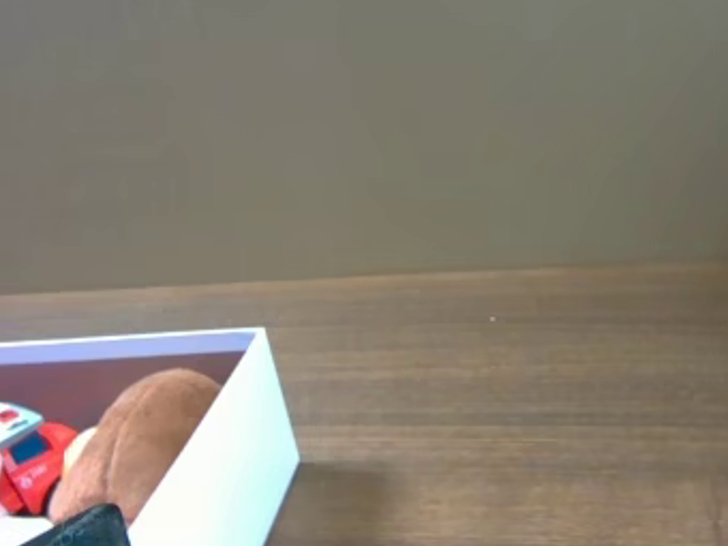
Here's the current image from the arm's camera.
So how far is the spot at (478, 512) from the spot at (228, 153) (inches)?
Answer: The straight-line distance between the spot at (478, 512) and the spot at (228, 153) is 16.2in.
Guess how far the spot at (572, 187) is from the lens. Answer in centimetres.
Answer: Measured from the camera, the spot at (572, 187) is 58.3cm away.
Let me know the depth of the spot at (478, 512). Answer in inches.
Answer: The camera sees the spot at (478, 512) at a depth of 14.0in.
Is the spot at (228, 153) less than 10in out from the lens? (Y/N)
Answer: N
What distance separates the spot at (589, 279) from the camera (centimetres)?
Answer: The spot at (589, 279) has a depth from the camera of 58.1cm.
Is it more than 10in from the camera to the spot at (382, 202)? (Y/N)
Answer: Y
